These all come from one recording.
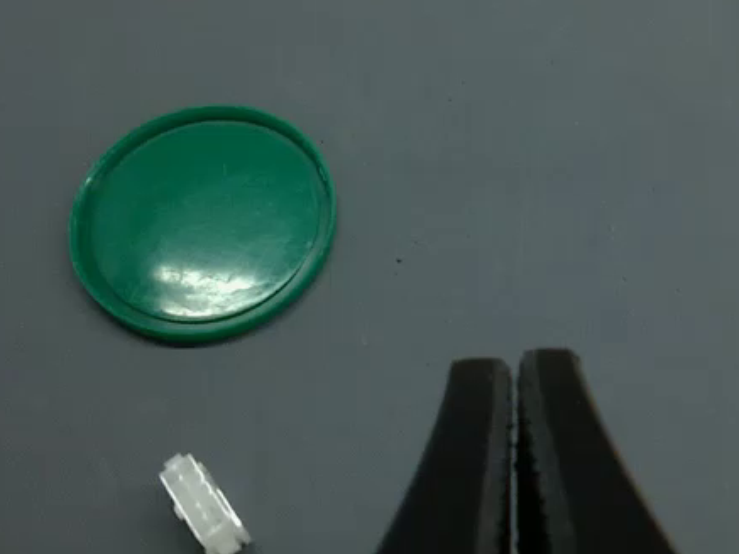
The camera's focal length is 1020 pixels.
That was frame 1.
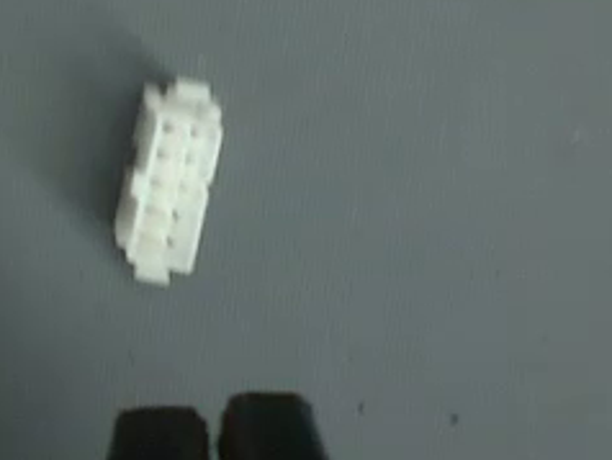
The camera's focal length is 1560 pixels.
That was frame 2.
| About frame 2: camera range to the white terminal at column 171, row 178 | 22.9 cm |
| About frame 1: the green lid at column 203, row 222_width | 8.6 cm |
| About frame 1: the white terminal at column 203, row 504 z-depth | 27.9 cm |
